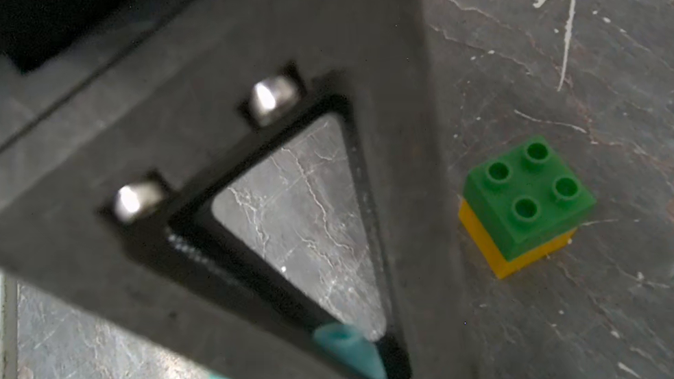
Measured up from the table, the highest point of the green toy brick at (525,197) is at 41 mm.
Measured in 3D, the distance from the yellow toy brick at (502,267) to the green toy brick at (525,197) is 34 mm.
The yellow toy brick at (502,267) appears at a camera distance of 185 mm.
